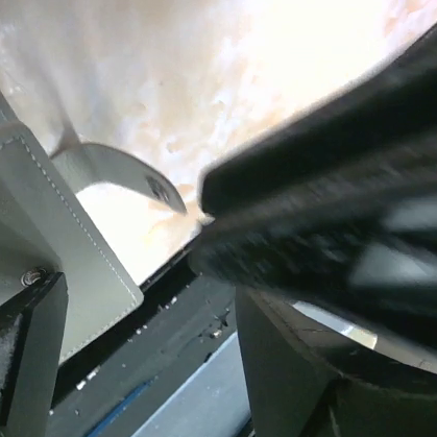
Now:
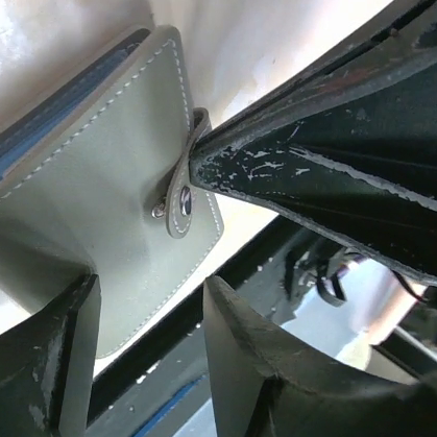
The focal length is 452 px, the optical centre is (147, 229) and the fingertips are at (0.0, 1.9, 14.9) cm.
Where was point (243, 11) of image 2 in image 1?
[108, 44]
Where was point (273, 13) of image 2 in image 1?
[147, 40]
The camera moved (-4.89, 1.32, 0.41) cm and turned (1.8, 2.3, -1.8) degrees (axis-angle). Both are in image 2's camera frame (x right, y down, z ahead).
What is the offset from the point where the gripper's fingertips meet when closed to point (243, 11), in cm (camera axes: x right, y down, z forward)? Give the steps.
Match in image 1: (108, 44)
Lens distortion: small
With the camera's turn undone = (108, 44) rotated by (-1.8, -2.3, 1.8) degrees = (96, 58)
Shift in x = 96 − 243 = -147 px
Pixels from centre = 96 − 147 = -51 px
Depth = (focal length × move right − pixels from centre × move ahead) ÷ shift = (452 × (-4.89) − (-51) × 0.41) ÷ (-147) = (-2210.28 − (-20.91)) ÷ (-147) = -2189.37 ÷ (-147) = 14.9 cm
Right of the camera = (x − centre x) × depth ÷ focal length = (243 − 147) × 14.9 ÷ 452 = 3.2 cm
Down from the camera = (y − centre y) × depth ÷ focal length = (11 − 229) × 14.9 ÷ 452 = -7.2 cm
Offset = (right, down, depth) − fingertips = (3.2, -7.2, 14.9) − (0.0, 1.9, 14.9) = (3.2, -9.1, 0.0) cm
Between the fingers? no
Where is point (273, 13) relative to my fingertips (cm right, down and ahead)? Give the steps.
Match in image 1: (147, 40)
Lens distortion: small
With the camera's turn undone = (147, 40) rotated by (-1.8, -2.3, 1.8) degrees = (135, 56)
Shift in x = 135 − 273 = -138 px
Pixels from centre = 135 − 147 = -12 px
Depth = (focal length × move right − pixels from centre × move ahead) ÷ shift = (452 × (-4.89) − (-12) × 0.41) ÷ (-138) = (-2210.28 − (-4.92)) ÷ (-138) = -2205.36 ÷ (-138) = 16.0 cm
Right of the camera = (x − centre x) × depth ÷ focal length = (273 − 147) × 16.0 ÷ 452 = 4.5 cm
Down from the camera = (y − centre y) × depth ÷ focal length = (13 − 229) × 16.0 ÷ 452 = -7.6 cm
Offset = (right, down, depth) − fingertips = (4.5, -7.6, 16.0) − (0.0, 1.9, 14.9) = (4.5, -9.5, 1.1) cm
Between the fingers? no
